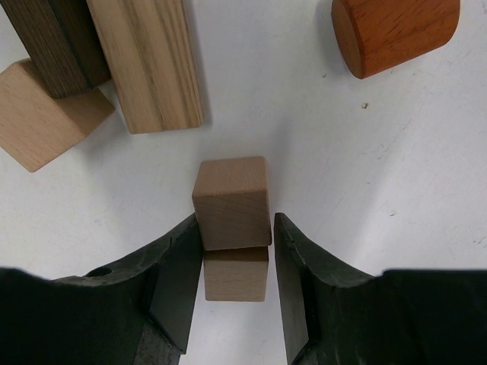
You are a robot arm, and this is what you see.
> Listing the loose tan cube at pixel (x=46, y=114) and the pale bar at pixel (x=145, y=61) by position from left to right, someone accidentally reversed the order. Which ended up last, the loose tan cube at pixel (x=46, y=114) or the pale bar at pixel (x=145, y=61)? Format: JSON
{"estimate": "the loose tan cube"}
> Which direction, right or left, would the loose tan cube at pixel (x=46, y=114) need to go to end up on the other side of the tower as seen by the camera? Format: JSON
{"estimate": "right"}
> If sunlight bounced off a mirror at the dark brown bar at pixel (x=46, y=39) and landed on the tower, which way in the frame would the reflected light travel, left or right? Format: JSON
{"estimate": "right"}
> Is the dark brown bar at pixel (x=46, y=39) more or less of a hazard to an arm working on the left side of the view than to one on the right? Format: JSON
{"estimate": "more"}
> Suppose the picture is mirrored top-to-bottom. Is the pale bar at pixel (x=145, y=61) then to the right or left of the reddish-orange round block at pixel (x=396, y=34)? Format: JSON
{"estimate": "left"}
